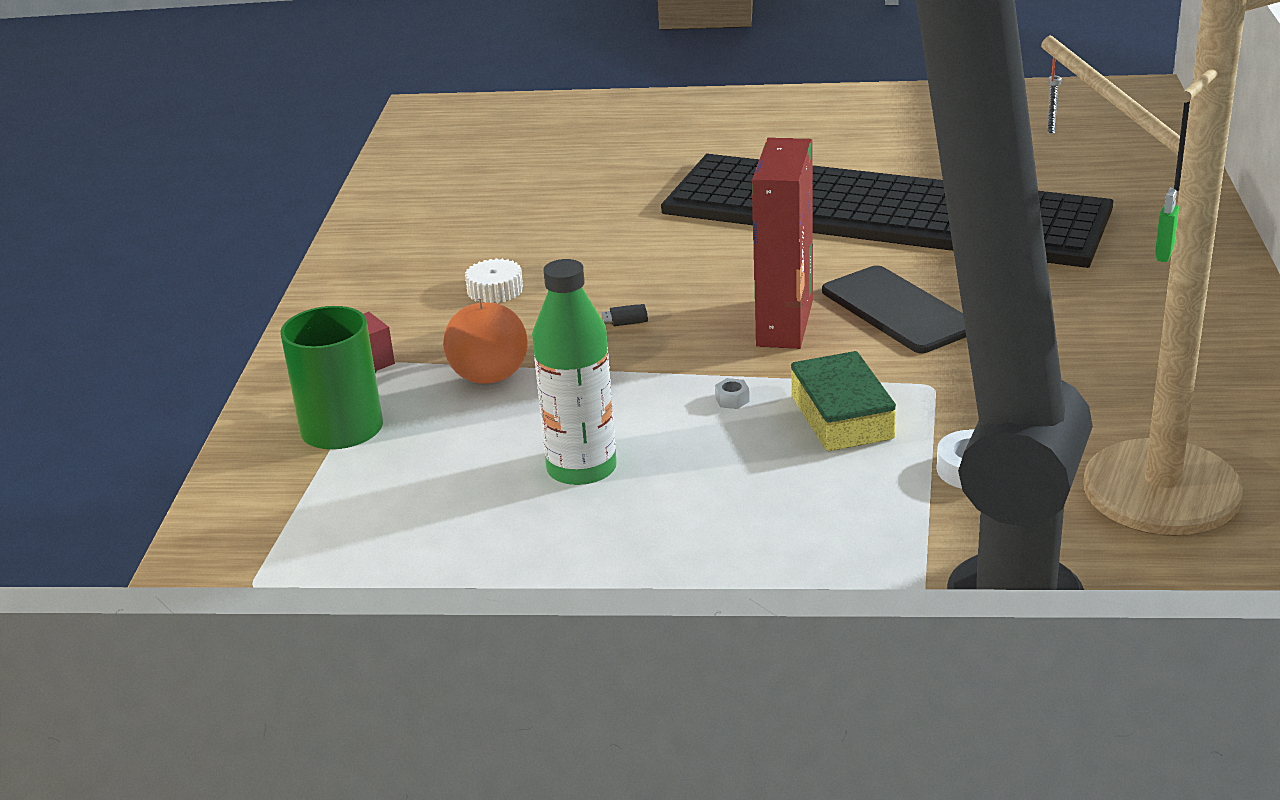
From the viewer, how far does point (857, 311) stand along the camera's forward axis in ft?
5.018

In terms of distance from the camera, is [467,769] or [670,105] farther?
[670,105]

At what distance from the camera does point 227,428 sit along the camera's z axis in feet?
4.704

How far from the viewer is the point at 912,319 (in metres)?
1.507

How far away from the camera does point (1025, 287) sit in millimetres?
999

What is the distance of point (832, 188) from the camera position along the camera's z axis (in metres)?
1.735

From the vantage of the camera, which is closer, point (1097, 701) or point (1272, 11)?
point (1097, 701)

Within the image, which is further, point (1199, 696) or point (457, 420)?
point (457, 420)

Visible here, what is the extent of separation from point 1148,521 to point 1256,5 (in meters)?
0.374

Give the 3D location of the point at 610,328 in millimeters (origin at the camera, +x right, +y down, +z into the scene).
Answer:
(-27, -65, 1542)

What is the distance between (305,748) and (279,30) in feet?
12.874

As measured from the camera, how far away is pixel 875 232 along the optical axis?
1.653m

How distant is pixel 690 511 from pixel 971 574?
23.7 cm

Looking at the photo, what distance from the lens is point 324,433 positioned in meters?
1.388

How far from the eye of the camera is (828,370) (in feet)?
4.564

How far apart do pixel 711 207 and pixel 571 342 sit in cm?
49.0

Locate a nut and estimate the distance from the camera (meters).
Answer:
(732, 393), 1.408 meters

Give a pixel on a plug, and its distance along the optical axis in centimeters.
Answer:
(1167, 227), 102.8 centimeters

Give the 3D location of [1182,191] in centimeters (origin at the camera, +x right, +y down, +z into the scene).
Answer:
(36.7, -14.1, 114.2)
